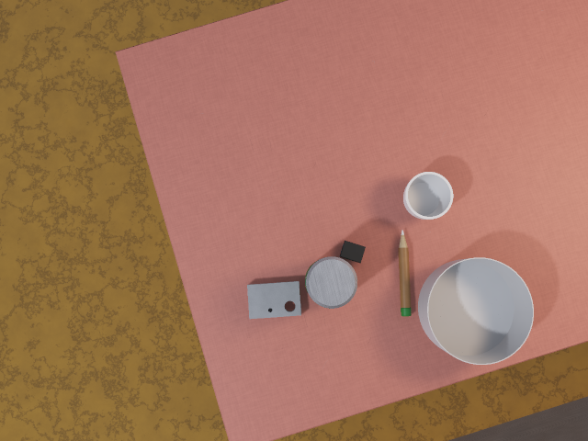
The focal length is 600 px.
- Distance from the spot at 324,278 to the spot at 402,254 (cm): 16.3
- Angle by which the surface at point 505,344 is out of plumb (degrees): 2
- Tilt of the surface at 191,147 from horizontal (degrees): 0
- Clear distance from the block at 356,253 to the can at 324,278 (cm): 0.6
